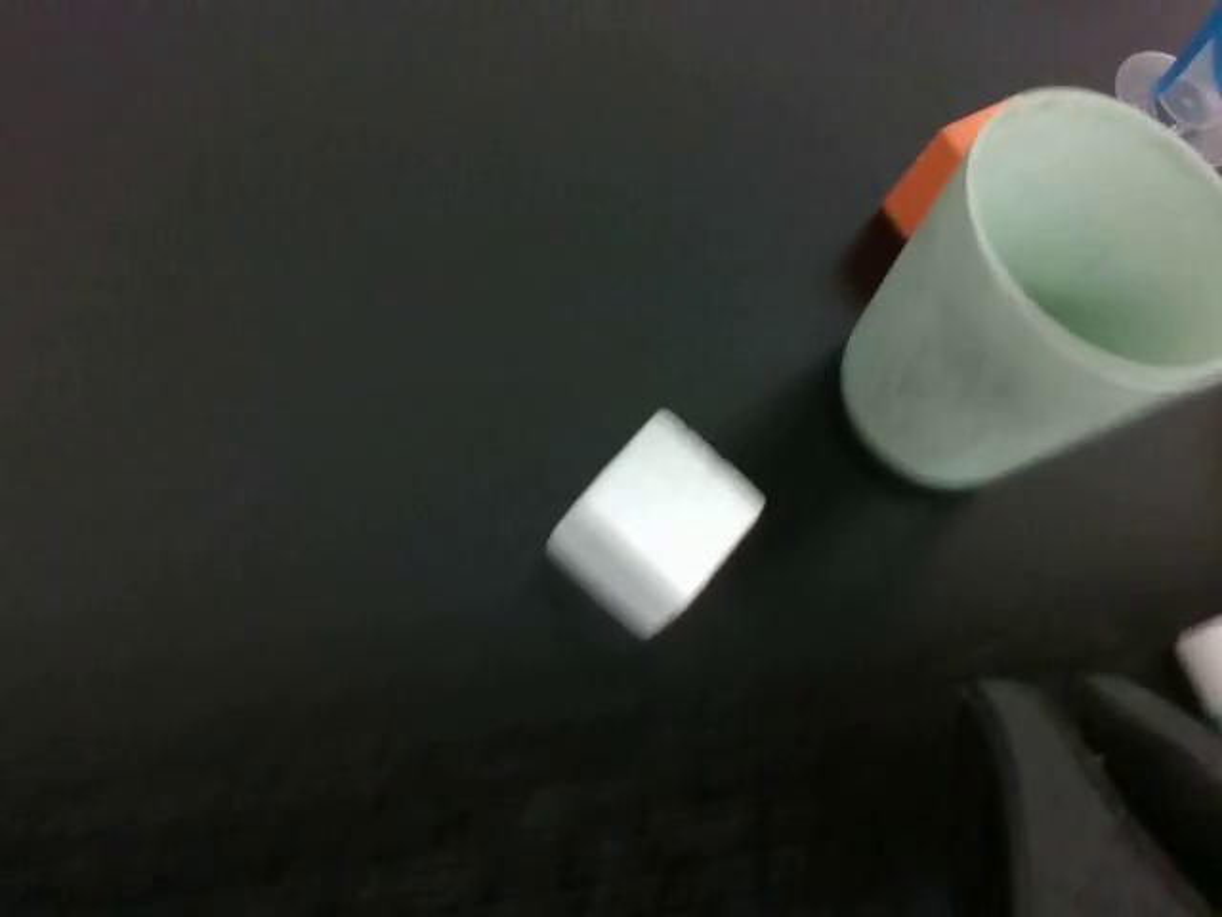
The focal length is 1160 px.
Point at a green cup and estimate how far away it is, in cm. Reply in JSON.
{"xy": [1012, 325], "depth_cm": 26.1}
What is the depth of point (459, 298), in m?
0.330
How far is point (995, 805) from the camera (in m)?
0.095
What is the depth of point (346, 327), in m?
0.317
